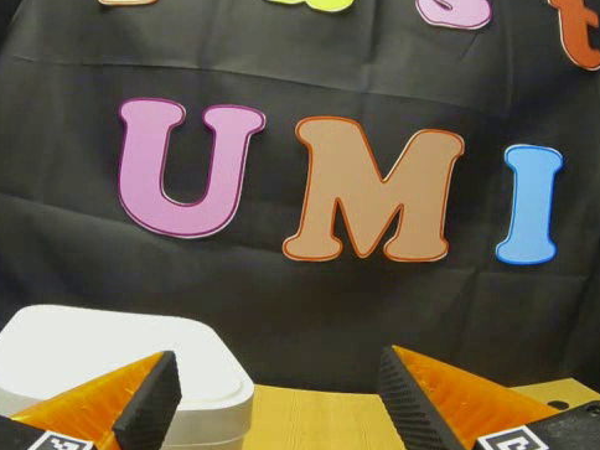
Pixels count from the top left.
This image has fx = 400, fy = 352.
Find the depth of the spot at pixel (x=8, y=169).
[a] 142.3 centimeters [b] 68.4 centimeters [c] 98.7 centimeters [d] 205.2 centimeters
[b] 68.4 centimeters
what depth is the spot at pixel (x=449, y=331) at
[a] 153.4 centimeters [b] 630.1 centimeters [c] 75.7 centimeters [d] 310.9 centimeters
[c] 75.7 centimeters
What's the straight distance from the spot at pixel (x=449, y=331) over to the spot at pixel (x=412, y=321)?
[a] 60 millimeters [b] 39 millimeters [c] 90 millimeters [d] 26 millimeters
[c] 90 millimeters
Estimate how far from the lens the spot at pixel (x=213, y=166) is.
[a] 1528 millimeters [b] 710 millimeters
[b] 710 millimeters
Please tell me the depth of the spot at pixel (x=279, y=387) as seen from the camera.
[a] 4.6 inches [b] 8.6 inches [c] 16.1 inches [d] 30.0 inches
[d] 30.0 inches
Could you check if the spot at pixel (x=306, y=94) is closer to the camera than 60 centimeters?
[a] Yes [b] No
[b] No
